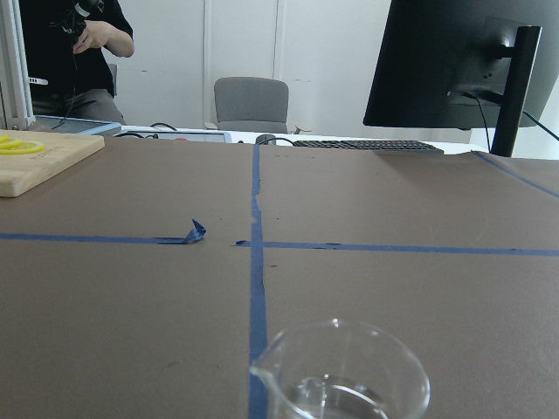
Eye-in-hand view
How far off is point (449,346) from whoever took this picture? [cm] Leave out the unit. 23.4
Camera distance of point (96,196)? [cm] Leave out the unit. 42.0
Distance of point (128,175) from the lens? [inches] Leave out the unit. 19.6
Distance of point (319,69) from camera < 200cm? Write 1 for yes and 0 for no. 0
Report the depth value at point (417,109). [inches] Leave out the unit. 31.6
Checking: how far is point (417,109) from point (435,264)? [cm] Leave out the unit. 55.1
